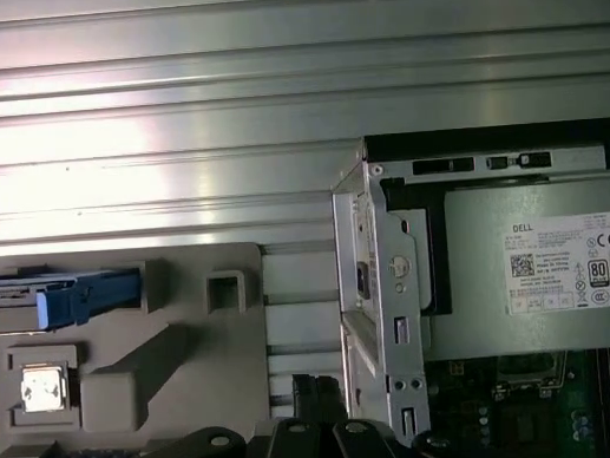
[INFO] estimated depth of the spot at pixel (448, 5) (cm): 37.7
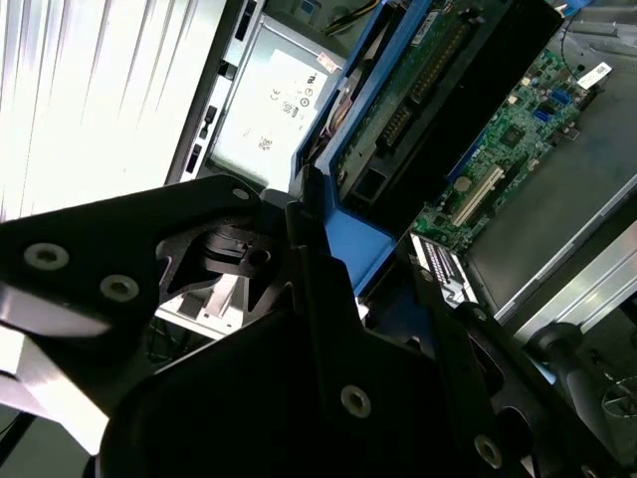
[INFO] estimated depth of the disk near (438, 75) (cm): 12.0
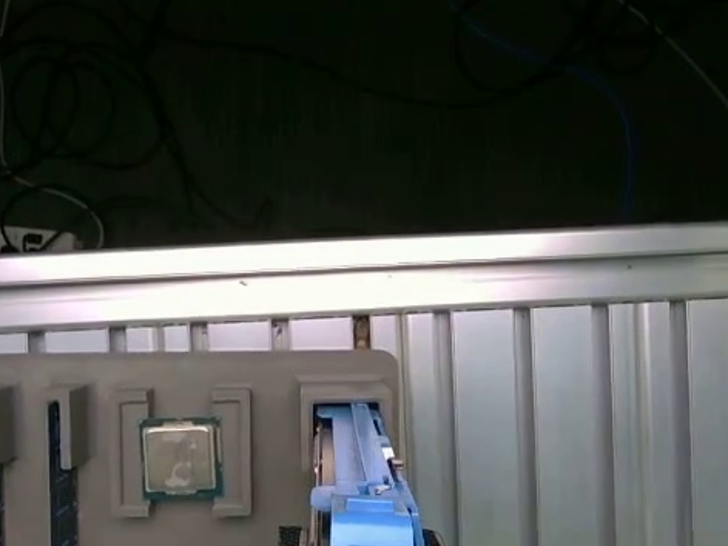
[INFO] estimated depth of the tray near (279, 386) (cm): 29.1
